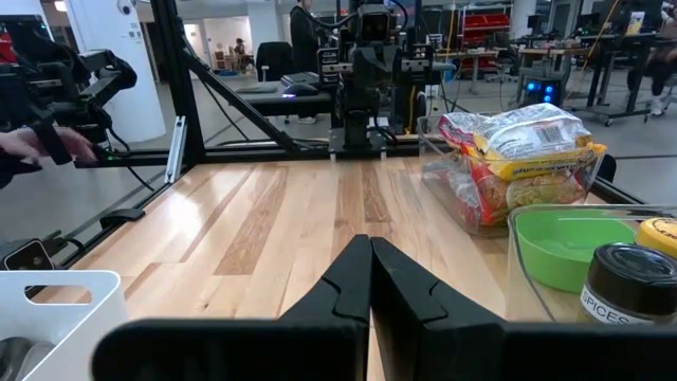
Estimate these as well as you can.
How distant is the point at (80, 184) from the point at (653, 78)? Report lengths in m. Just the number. 6.39
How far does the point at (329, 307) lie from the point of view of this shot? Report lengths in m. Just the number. 0.06
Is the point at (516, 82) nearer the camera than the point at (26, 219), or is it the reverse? point at (26, 219)
